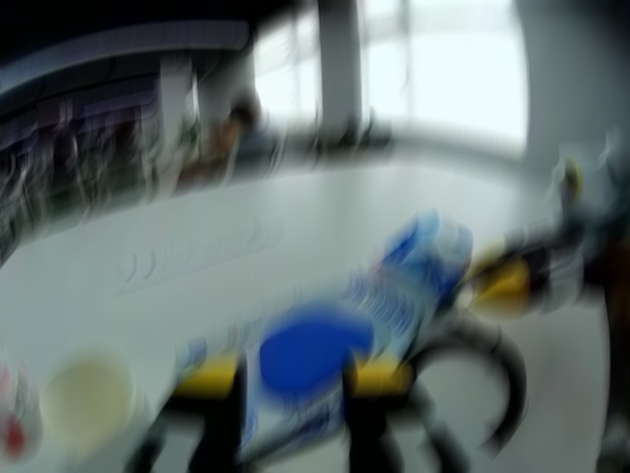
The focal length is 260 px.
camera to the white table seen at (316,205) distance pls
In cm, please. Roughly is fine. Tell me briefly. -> It's about 63 cm away.
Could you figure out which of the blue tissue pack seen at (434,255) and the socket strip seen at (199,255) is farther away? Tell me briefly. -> I'd go with the socket strip.
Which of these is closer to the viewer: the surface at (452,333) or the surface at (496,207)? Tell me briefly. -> That would be the surface at (452,333).
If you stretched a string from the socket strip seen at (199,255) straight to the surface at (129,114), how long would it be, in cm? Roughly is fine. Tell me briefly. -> I get 620 cm.
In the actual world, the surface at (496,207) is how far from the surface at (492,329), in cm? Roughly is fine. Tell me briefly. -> I get 57 cm.
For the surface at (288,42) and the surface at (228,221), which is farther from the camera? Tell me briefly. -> That's the surface at (288,42).
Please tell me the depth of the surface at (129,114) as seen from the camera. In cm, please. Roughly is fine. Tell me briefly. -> Roughly 433 cm.
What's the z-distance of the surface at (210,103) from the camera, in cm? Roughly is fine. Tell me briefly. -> Its depth is about 538 cm.
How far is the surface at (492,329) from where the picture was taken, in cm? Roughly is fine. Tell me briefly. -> I'd estimate 24 cm.
